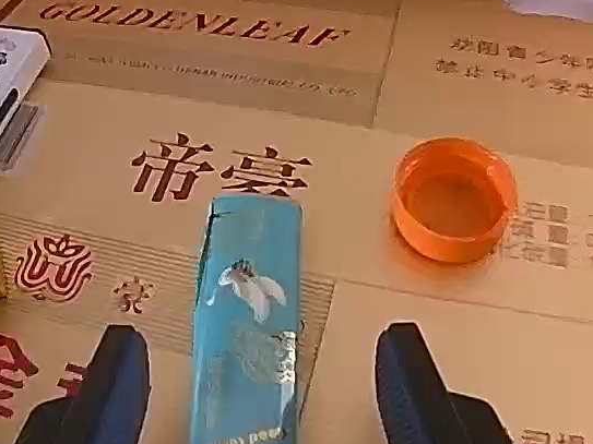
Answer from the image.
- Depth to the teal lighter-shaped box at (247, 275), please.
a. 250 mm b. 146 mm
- b. 146 mm
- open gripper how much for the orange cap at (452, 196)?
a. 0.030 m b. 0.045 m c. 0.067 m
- a. 0.030 m
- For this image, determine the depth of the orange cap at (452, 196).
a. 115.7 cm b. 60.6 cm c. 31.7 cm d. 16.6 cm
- d. 16.6 cm
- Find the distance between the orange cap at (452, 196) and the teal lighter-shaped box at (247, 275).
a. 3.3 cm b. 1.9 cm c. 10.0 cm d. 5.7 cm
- d. 5.7 cm
